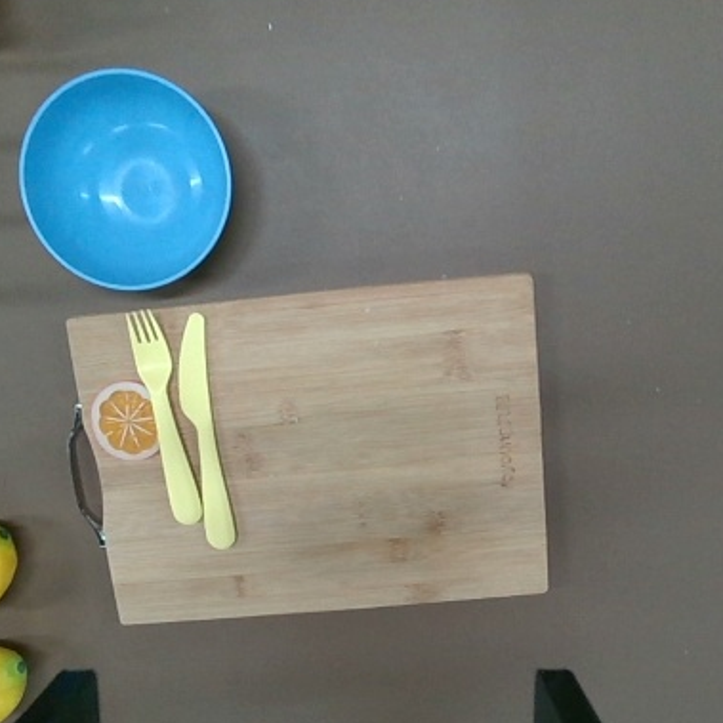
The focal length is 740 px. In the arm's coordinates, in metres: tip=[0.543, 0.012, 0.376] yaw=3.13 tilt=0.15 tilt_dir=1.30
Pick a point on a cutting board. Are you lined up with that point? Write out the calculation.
Cutting board: pixel (323, 441)
Going straight down, the gripper lands at: (370, 373)
Gap right in the picture ≈ -0.034 m
Gap up in the picture ≈ -0.049 m
Picture right, in the arm's axes = (cos(yaw), sin(yaw)) = (cos(3.13), sin(3.13)) = (-1.000, 0.012)
Picture up, in the arm's axes = (-sin(yaw), cos(yaw)) = (-0.012, -1.000)
Move = gap right × picture right + gap up × picture up = -0.034 × (-1.000, 0.012) + (-0.049) × (-0.012, -1.000) = (0.035, 0.049) m
Target = tip + move = (0.543, 0.012) + (0.035, 0.049) = (0.578, 0.061) m
Distance to move = √(0.035² + 0.049²) = 0.060 m
Lined up (within 0.02 m)? 0.060 ≥ 0.02, so no
